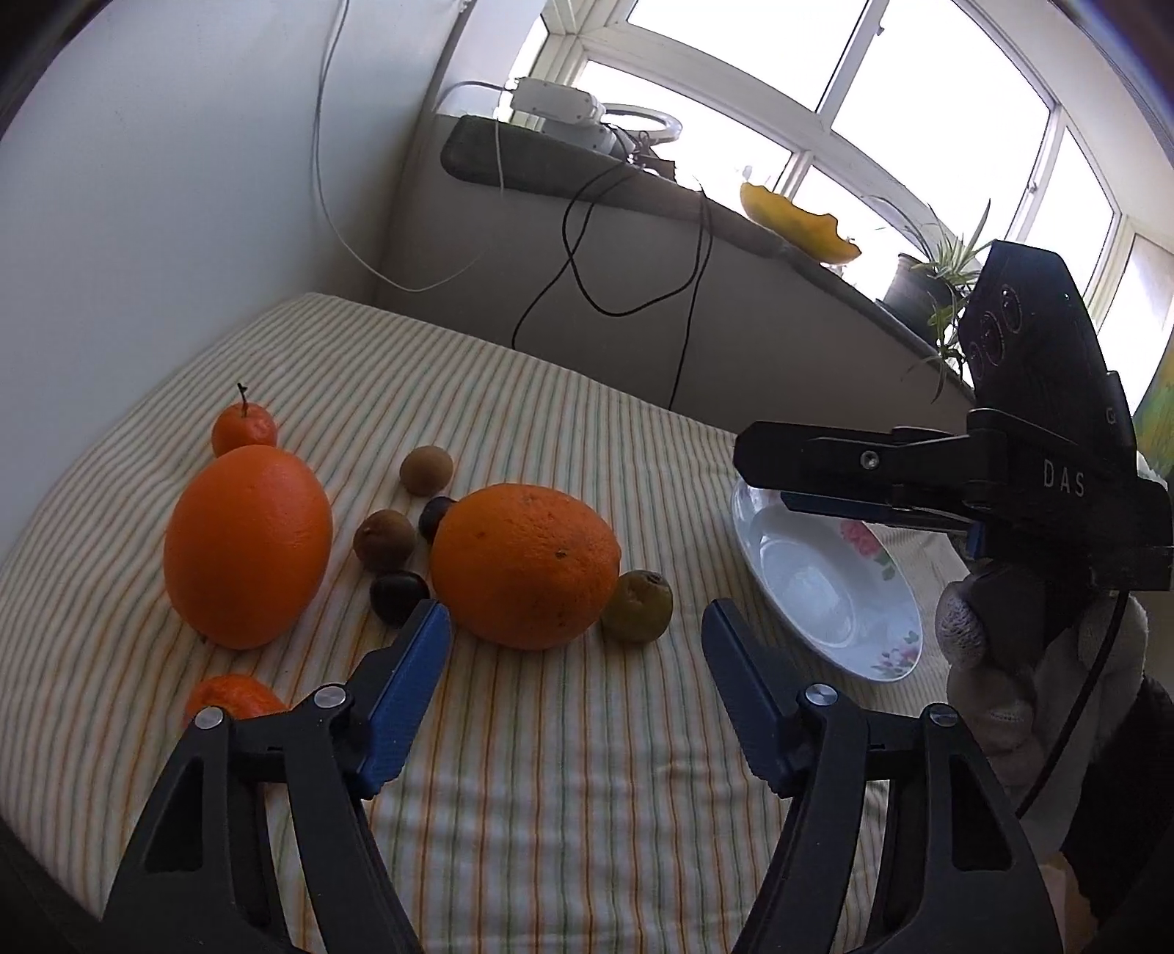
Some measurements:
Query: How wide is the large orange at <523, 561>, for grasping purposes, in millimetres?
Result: Maybe 69 mm.
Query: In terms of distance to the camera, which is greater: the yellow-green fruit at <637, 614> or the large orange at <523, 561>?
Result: The yellow-green fruit.
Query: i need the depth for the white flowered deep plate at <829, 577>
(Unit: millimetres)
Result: 291 mm, roughly.
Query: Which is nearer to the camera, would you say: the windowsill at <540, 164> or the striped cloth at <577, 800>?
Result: Should be the striped cloth.
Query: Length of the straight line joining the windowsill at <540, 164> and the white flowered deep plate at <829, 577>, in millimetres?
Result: 500 mm or so.
